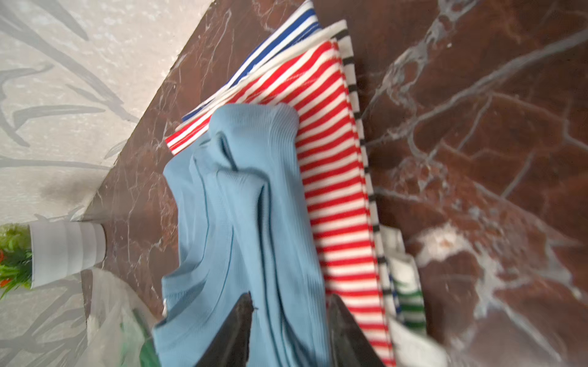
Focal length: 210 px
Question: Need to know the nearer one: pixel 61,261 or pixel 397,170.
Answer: Pixel 397,170

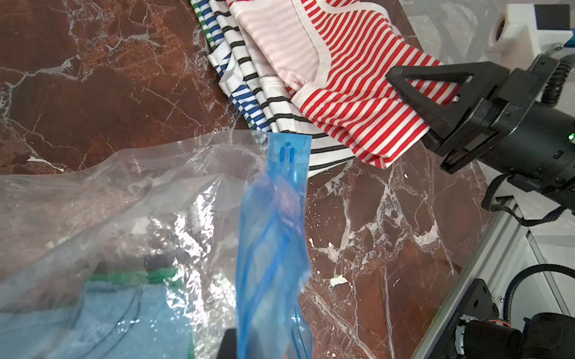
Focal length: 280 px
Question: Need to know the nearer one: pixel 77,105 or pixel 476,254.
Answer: Pixel 77,105

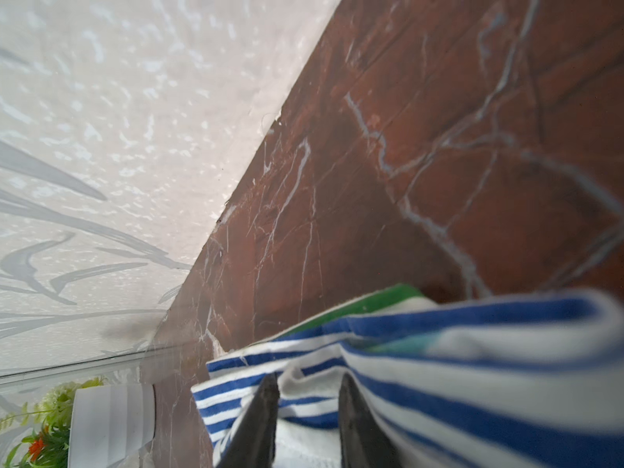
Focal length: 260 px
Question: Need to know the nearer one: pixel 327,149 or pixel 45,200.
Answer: Pixel 327,149

